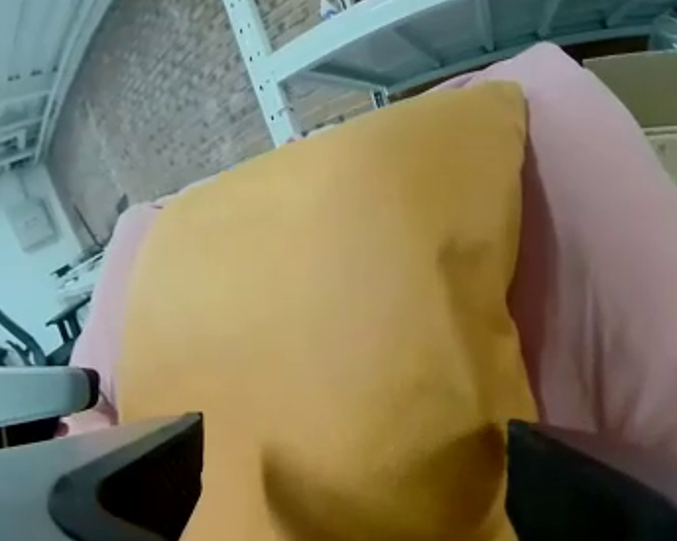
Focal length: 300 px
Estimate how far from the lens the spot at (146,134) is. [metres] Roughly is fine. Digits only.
1.7
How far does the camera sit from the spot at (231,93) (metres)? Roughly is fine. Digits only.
1.3
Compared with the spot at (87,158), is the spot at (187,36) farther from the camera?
No
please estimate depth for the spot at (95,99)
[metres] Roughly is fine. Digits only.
1.8
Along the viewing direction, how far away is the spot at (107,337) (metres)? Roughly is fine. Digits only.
0.3
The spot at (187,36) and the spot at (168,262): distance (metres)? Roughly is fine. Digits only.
1.7
